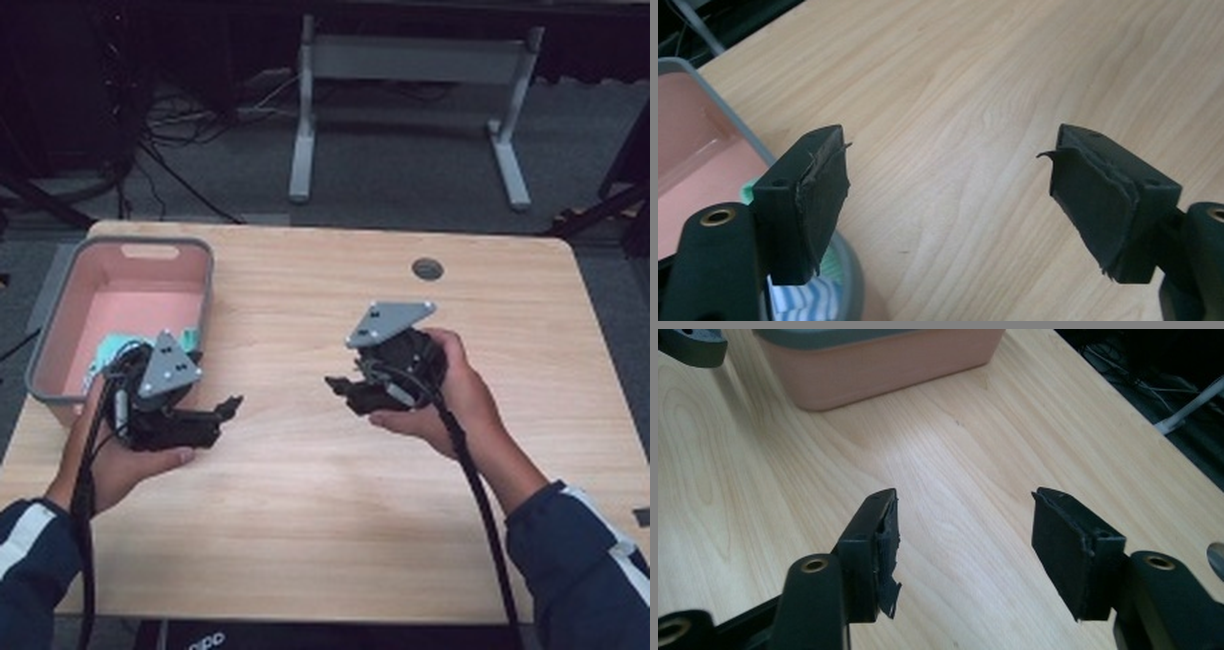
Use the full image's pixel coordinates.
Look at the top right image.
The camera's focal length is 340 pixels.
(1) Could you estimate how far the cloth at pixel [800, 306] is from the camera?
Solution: 15.2 cm.
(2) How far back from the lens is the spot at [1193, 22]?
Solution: About 31.0 cm.
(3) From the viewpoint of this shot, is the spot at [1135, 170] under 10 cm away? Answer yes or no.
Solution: yes
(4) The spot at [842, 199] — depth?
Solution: Somewhere near 10.4 cm.
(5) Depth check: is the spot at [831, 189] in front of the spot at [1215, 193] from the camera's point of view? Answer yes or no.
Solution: yes
